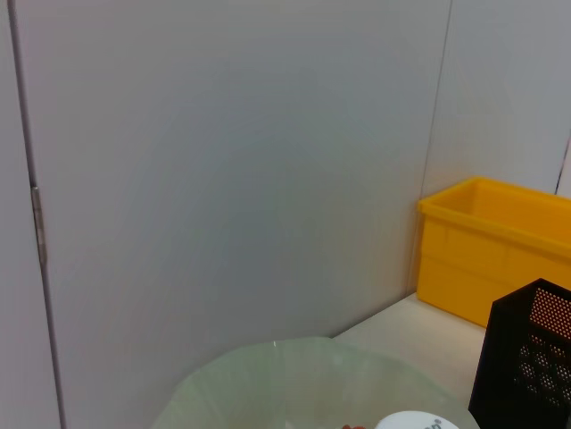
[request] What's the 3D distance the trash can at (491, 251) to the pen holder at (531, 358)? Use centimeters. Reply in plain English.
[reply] The actual distance between the trash can at (491, 251) and the pen holder at (531, 358) is close to 16.5 centimetres.
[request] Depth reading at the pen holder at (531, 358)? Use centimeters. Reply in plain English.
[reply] The distance from the camera to the pen holder at (531, 358) is 38.3 centimetres.
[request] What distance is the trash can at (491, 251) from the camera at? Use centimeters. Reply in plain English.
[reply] From the viewpoint of this photo, the trash can at (491, 251) is 53.2 centimetres away.
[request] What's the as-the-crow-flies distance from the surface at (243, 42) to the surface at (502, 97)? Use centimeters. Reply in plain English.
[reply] The surface at (243, 42) and the surface at (502, 97) sit about 41.0 centimetres from each other.
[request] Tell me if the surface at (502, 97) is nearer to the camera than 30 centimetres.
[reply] no
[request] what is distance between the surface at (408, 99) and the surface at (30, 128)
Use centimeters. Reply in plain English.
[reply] Measured in 3D, the distance from the surface at (408, 99) to the surface at (30, 128) is 34.4 centimetres.
